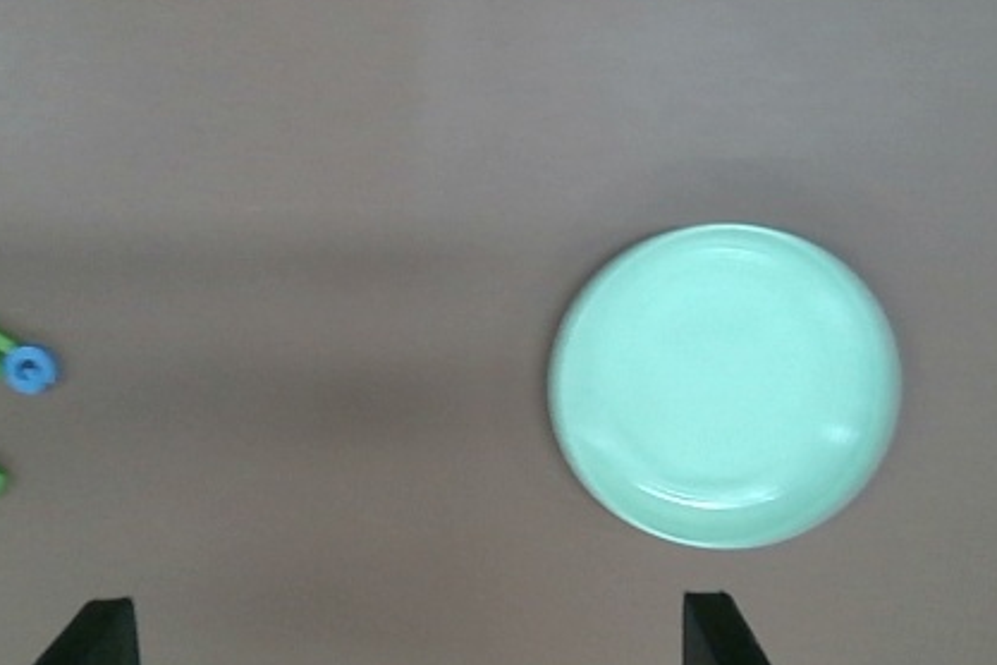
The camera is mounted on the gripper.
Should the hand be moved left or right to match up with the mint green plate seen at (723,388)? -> Right, as far as I can tell.
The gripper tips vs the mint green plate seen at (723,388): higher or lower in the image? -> In the image, the gripper tips appear lower than the mint green plate seen at (723,388).
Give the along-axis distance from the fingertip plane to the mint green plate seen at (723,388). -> The mint green plate seen at (723,388): 39.6 centimetres.
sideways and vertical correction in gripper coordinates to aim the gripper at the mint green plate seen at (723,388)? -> Go 16.8 centimetres right and 5.7 centimetres down.
